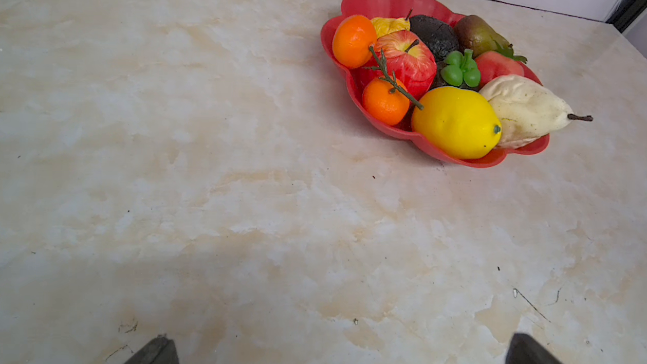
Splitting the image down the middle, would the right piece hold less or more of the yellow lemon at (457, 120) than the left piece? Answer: More.
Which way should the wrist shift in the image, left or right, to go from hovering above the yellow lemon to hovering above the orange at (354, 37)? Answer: Left.
